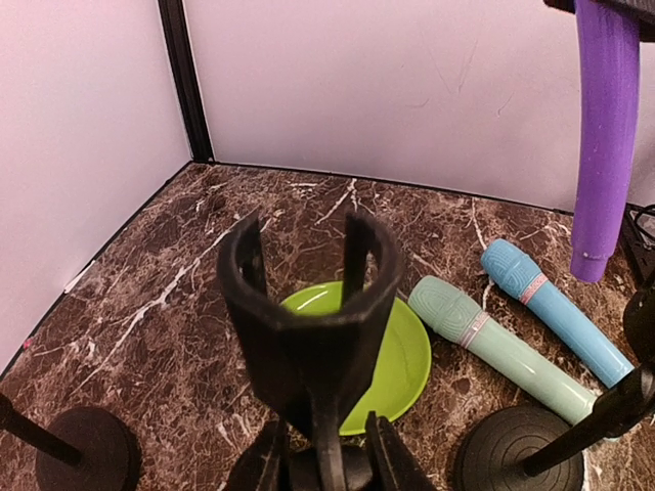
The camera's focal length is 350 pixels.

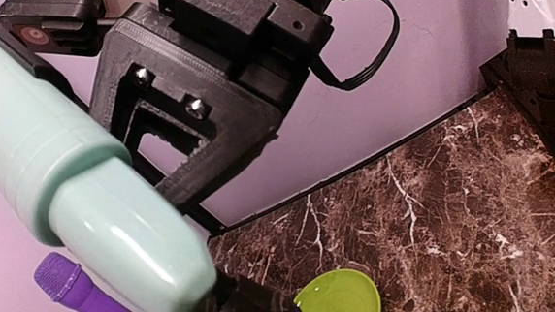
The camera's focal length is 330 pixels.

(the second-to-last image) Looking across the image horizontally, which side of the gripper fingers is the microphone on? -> right
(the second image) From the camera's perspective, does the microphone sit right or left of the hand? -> left
